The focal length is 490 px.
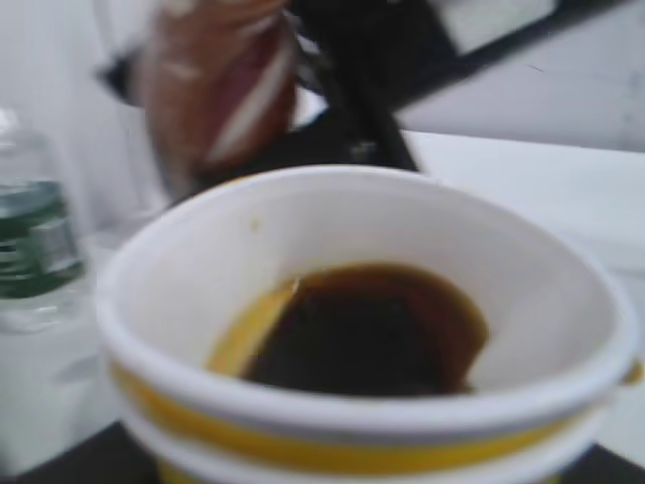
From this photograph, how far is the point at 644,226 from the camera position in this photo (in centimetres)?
41.7

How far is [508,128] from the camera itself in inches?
27.37

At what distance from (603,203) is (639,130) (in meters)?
0.193

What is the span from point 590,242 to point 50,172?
15.42 inches

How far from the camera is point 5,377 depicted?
270 millimetres

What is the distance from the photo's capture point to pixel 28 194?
0.299m

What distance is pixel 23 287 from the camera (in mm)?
303

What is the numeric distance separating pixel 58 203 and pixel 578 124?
1.951ft

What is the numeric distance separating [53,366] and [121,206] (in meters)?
0.200

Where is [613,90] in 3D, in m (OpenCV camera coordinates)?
(0.346, -0.161, 0.595)

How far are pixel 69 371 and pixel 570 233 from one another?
0.376m

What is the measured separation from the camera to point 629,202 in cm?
46.2

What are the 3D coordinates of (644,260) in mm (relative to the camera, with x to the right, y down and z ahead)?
(236, 26, 366)

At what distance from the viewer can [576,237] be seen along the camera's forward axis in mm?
404

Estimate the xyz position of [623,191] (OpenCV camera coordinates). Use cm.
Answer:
(29.2, -3.3, 48.5)

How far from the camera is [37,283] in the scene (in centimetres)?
30.7

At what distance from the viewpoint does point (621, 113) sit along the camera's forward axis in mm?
597
